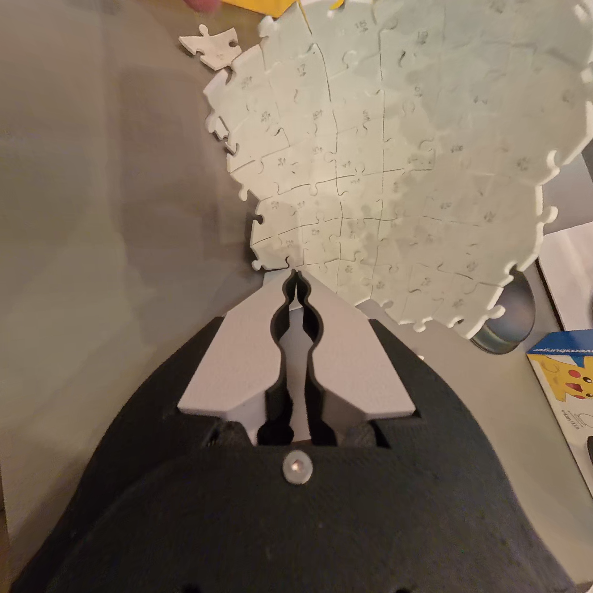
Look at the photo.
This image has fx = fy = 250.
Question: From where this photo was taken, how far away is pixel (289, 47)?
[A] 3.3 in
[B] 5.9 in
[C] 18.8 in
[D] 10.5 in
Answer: [A]

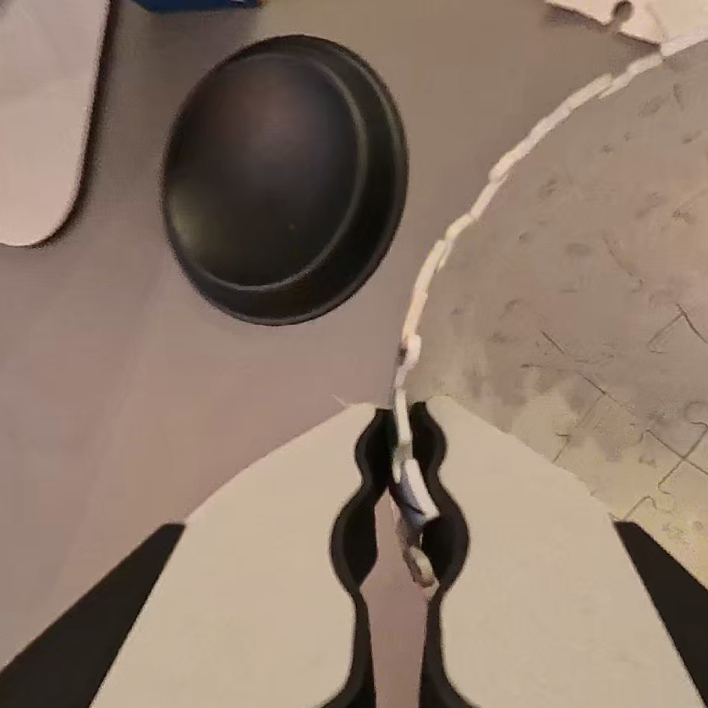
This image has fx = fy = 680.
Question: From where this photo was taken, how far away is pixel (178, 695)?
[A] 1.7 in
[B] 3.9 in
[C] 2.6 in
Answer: [C]

